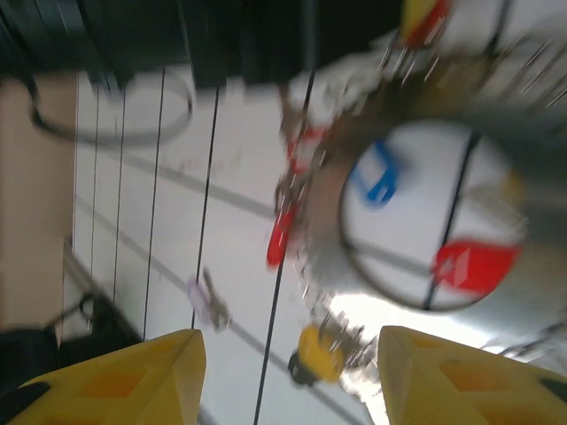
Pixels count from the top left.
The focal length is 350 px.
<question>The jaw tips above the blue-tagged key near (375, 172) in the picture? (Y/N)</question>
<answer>N</answer>
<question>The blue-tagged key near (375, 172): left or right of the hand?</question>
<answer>right</answer>
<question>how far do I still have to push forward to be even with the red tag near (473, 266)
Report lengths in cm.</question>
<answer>approximately 5.7 cm</answer>
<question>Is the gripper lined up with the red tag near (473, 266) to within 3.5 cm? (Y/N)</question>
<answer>N</answer>
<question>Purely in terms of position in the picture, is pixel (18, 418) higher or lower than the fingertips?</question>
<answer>lower</answer>
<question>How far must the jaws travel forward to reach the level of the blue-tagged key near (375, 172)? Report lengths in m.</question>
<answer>approximately 0.106 m</answer>
